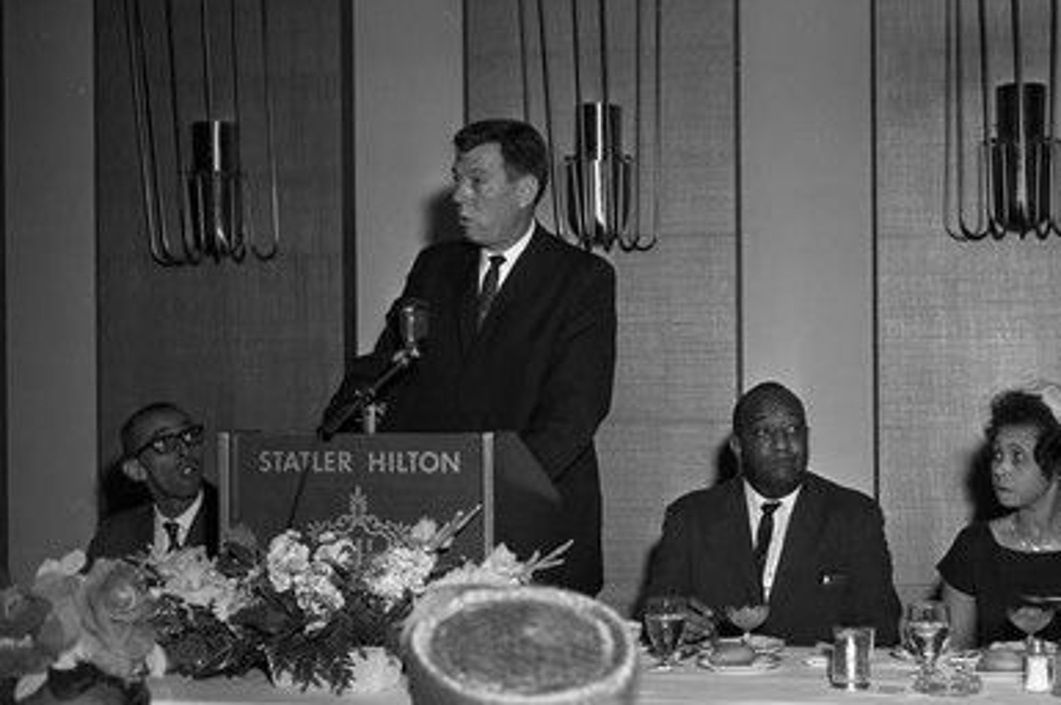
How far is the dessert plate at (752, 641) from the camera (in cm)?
319.1
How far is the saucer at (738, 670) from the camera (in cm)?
305.9
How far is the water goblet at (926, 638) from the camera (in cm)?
292.8
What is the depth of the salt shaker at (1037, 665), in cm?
283.2
